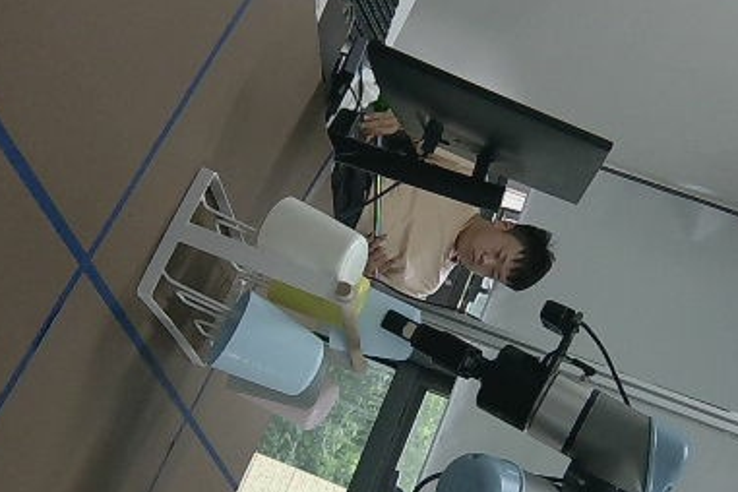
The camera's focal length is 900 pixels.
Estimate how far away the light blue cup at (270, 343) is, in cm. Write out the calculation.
Real size ≈ 6.7 cm
Endpoints: (253, 383), (285, 312)
Apparent size = √((285 - 253)² + (383 - 312)²) = 78 px
Distance = focal length × real size / apparent size = 900 × 6.7 / 78 = 77.3 cm
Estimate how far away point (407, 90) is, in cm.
117.0
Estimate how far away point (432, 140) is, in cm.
134.5
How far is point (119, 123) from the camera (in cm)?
64.3
